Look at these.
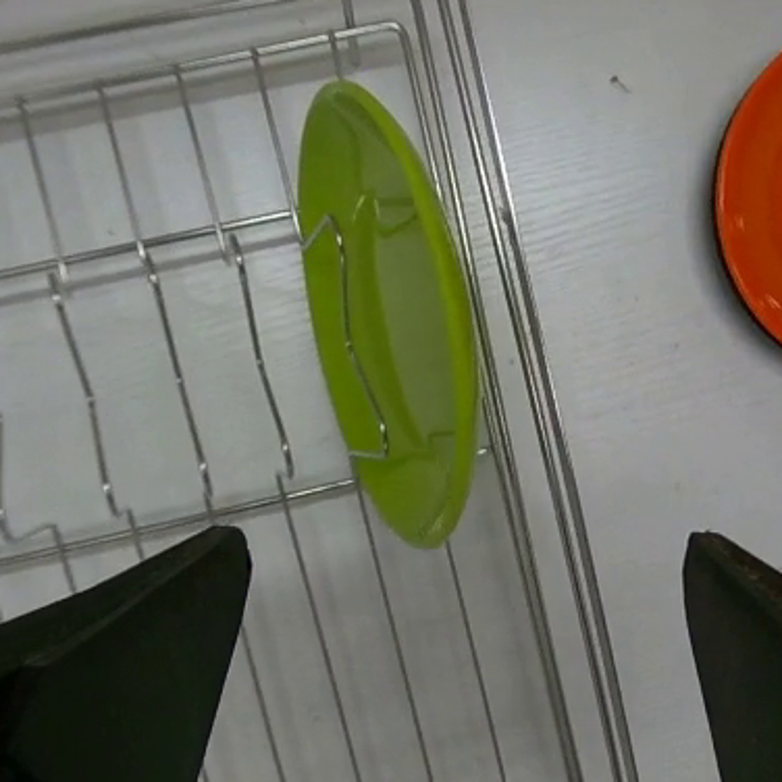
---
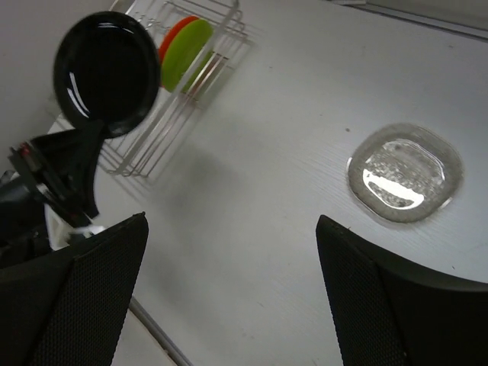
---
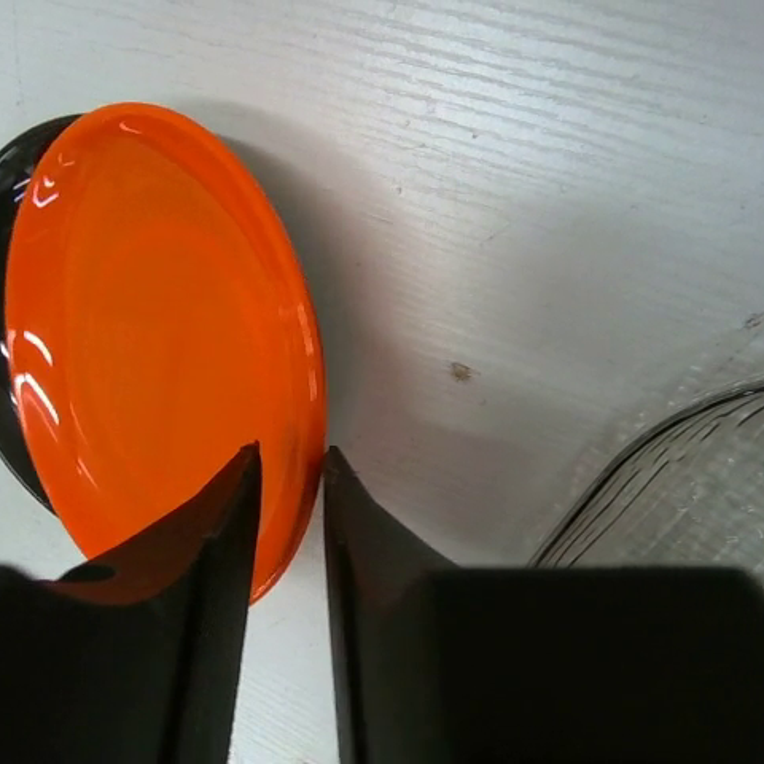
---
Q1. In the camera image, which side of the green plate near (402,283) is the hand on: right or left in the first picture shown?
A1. right

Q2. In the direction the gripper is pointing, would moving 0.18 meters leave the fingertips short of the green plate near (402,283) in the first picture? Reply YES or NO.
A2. NO

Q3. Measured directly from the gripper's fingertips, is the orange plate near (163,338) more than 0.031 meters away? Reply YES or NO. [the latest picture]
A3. YES

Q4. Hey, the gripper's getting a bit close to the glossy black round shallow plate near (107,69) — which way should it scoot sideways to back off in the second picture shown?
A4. right

